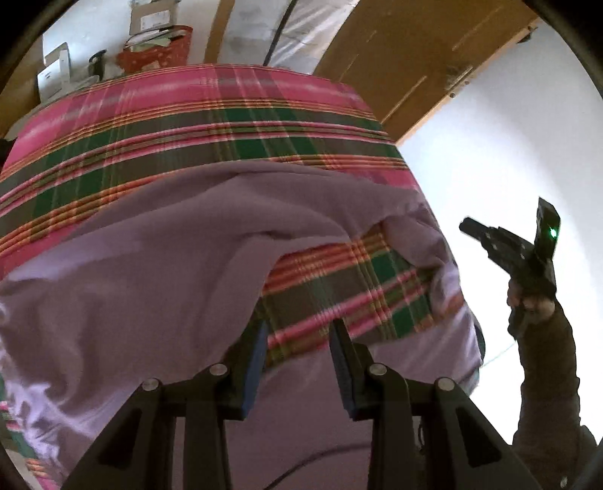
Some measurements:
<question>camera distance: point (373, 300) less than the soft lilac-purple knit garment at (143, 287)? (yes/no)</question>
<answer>No</answer>
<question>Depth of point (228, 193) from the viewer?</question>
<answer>21.7 cm</answer>
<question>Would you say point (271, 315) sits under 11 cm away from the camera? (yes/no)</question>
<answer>No</answer>
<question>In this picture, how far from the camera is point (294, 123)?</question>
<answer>31.2 cm</answer>
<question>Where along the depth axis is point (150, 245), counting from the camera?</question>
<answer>18.1 cm</answer>
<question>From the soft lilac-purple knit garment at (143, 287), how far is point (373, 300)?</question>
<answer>24.4 cm</answer>
